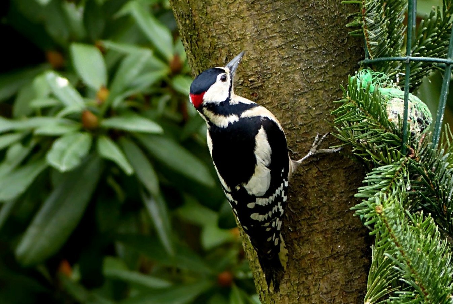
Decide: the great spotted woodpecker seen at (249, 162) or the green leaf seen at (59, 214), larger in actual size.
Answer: The great spotted woodpecker is bigger.
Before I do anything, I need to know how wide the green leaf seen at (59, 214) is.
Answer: roughly 4.7 centimetres
